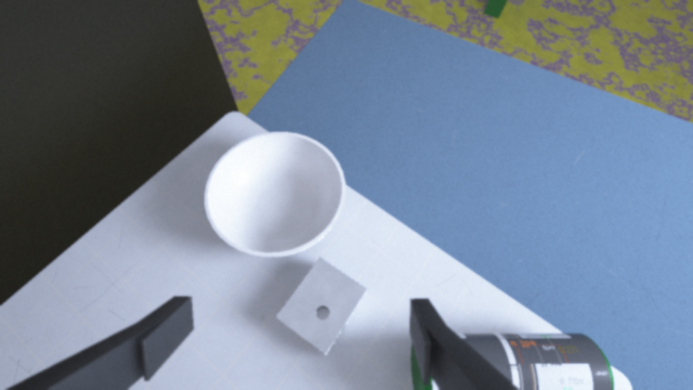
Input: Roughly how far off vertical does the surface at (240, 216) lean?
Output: 54 deg
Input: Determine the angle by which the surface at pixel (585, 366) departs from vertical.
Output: 85 deg
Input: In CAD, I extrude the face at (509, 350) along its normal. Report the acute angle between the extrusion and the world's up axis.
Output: 30 deg
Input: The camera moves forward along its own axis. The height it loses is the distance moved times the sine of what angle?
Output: 63 deg
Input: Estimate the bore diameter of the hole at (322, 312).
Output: 1 centimetre
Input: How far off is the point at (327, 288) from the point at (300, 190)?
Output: 11 centimetres
